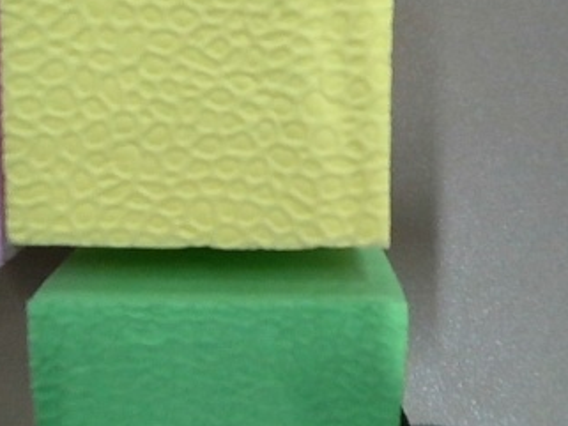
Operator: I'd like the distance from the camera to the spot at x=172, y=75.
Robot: Roughly 0.10 m from the viewpoint.
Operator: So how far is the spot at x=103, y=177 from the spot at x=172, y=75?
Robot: Roughly 0.02 m in a straight line.
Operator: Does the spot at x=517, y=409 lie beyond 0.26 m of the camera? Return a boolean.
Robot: False
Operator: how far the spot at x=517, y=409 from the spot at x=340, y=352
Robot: The distance is about 0.09 m.
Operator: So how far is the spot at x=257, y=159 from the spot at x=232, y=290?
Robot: That's roughly 0.02 m.
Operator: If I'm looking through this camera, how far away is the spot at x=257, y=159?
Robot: 0.10 m, roughly.
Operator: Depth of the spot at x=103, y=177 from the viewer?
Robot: 0.10 m from the camera.
